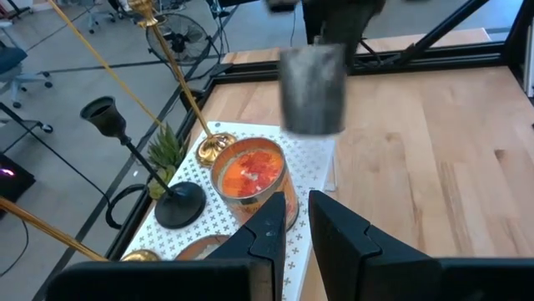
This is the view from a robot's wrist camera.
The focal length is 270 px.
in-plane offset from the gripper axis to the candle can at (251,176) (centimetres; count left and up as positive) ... [2.8, -5.8]
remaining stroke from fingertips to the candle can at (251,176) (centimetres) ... 14.8
